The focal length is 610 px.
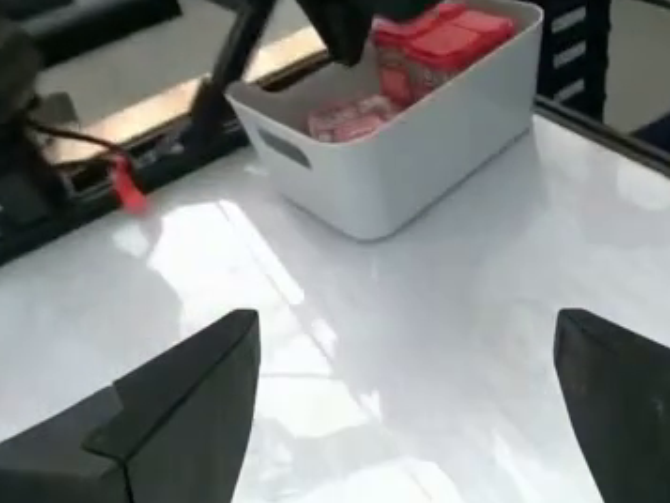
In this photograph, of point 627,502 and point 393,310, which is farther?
point 393,310

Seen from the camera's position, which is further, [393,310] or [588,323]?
[393,310]

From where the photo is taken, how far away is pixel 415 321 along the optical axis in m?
0.335

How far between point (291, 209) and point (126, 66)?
0.444 m

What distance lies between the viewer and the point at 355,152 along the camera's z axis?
336 millimetres

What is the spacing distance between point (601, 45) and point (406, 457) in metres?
0.567

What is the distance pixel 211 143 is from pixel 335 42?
159 mm

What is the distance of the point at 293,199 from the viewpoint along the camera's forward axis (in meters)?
0.430

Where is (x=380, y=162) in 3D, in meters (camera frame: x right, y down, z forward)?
(0.026, -0.052, 0.349)

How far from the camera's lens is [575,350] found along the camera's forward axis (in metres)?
0.097

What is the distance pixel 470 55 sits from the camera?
390 millimetres

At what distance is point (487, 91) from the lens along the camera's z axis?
14.97 inches

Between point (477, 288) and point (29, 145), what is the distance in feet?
1.112

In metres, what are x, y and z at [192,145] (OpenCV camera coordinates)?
(-0.115, -0.086, 0.494)

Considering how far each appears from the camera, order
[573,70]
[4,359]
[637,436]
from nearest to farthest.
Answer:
1. [637,436]
2. [4,359]
3. [573,70]

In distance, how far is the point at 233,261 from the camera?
410mm

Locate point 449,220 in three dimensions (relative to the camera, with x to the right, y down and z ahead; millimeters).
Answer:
(74, -20, 391)

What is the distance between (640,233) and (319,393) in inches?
8.00

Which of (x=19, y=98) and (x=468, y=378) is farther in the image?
(x=19, y=98)

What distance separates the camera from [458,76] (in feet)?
1.170

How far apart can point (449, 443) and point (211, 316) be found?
16.9cm

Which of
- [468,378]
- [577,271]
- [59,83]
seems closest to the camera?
[468,378]

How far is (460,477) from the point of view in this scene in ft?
0.871
